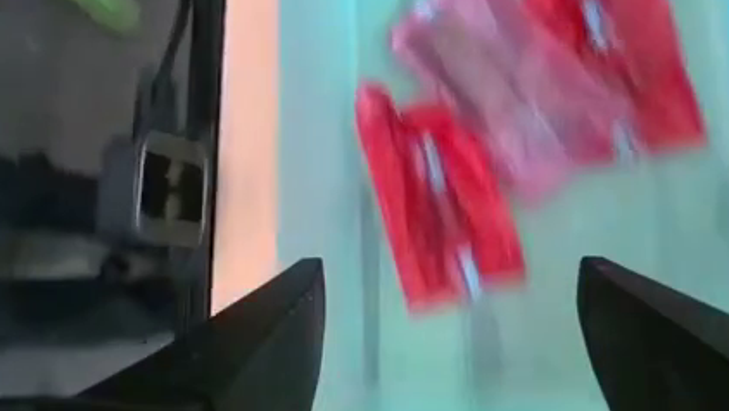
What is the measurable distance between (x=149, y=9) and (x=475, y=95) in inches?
8.17

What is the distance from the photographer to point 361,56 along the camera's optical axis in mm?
287

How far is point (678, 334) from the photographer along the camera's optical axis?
71mm

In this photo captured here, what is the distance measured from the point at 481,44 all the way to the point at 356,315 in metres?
0.14

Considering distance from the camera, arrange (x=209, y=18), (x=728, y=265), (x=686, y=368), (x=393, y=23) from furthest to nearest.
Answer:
(x=209, y=18), (x=393, y=23), (x=728, y=265), (x=686, y=368)

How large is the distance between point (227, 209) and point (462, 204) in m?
0.13

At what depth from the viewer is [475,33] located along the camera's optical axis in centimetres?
25.8

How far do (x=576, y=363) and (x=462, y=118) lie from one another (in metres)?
0.12

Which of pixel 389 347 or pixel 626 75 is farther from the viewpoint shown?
pixel 389 347

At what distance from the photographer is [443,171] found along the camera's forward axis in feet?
0.83

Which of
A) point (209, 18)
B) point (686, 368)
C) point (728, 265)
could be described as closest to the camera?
point (686, 368)

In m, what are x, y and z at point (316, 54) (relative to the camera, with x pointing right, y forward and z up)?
(-0.022, 0.272, 0.074)

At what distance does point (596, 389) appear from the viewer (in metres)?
0.23

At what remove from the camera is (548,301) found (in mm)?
239

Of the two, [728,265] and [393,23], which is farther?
[393,23]

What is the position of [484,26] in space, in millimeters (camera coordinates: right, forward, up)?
(57, 257, 84)

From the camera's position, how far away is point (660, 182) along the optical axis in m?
0.23

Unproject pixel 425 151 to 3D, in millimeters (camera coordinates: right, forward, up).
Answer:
(29, 256, 25)

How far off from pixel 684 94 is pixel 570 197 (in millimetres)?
63

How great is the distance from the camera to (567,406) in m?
0.23

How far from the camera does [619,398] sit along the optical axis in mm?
88

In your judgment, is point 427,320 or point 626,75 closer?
point 626,75

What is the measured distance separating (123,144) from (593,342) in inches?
9.43
